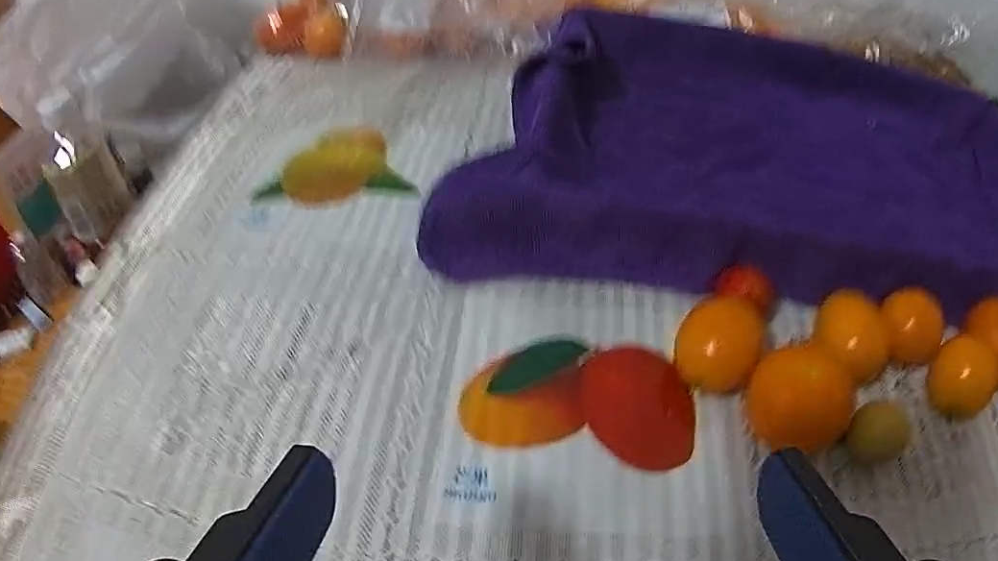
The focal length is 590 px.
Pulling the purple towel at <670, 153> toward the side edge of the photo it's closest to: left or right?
right

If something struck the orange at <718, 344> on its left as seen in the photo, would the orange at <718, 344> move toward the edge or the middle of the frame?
the edge

